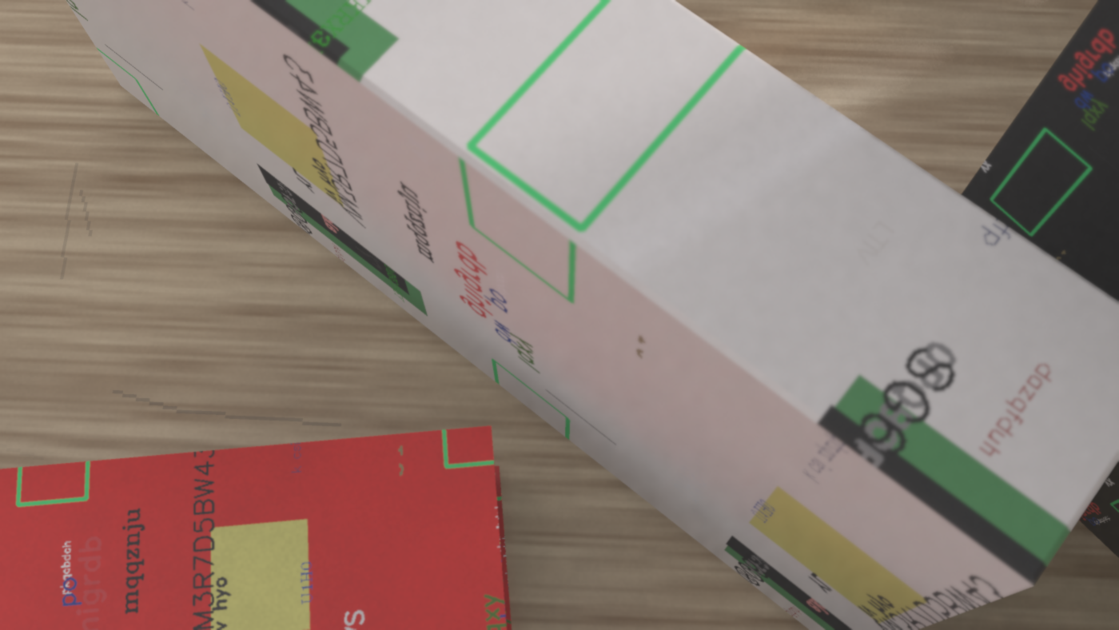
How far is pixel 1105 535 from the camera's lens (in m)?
0.24

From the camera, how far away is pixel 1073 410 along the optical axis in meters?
0.15

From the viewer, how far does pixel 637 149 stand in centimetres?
15.8

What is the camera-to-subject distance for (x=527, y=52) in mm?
163

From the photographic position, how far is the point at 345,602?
20.7 centimetres

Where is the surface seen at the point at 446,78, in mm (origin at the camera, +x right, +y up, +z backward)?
(-15, 30, -161)

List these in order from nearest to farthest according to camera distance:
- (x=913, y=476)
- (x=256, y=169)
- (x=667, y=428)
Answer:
(x=913, y=476)
(x=667, y=428)
(x=256, y=169)

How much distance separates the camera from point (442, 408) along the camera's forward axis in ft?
0.82

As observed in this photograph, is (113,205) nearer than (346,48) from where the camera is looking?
No

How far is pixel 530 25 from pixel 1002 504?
8.3cm

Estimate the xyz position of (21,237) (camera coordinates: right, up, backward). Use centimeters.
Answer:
(-11.3, 1.6, -26.3)

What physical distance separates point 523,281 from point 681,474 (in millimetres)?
48

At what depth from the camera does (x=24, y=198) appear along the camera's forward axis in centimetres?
26.6

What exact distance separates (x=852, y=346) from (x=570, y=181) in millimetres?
40

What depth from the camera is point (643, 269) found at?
0.500 ft

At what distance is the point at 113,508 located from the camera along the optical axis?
0.21 metres

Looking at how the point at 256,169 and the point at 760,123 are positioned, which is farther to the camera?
the point at 256,169

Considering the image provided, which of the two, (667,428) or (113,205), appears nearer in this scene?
(667,428)

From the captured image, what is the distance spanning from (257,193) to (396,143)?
0.336 ft

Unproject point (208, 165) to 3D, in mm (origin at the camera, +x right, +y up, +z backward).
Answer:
(-75, 32, -269)

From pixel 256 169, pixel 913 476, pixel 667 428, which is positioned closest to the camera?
pixel 913 476

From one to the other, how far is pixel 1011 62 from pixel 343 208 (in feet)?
0.50

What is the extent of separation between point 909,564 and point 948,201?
4.8 centimetres
